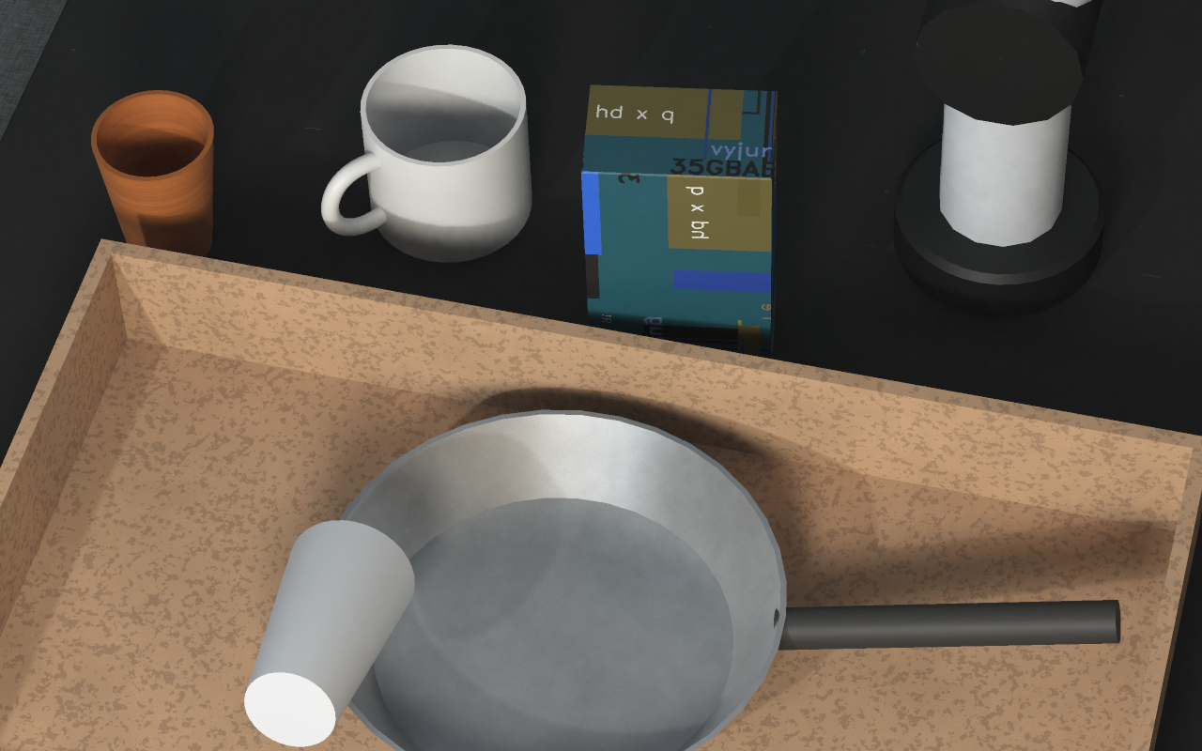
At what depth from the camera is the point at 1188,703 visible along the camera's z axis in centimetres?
202.2

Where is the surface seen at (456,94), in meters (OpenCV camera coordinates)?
(-0.081, -0.159, 2.244)

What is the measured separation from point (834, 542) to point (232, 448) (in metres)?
0.328

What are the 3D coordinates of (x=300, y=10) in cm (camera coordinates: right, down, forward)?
(-17.8, -21.5, 234.9)

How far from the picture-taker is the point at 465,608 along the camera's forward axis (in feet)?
6.769

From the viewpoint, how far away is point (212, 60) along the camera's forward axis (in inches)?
91.54

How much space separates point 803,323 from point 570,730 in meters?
0.299

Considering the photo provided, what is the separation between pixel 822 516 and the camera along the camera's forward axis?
2099 millimetres

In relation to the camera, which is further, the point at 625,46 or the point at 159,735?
the point at 625,46

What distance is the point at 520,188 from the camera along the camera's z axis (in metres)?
2.212

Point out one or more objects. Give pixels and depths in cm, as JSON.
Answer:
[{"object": "cup", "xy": [159, 169], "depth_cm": 222.6}, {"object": "pan", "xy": [610, 593], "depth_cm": 206.7}]

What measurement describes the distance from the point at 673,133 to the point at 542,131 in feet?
0.830

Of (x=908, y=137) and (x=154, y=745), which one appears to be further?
(x=908, y=137)

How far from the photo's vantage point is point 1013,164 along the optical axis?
6.958 ft

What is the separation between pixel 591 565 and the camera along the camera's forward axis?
81.83 inches

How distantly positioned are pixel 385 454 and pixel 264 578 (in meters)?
0.101

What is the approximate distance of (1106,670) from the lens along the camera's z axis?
2.032m

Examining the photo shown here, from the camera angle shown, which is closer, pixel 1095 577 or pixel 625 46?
pixel 1095 577
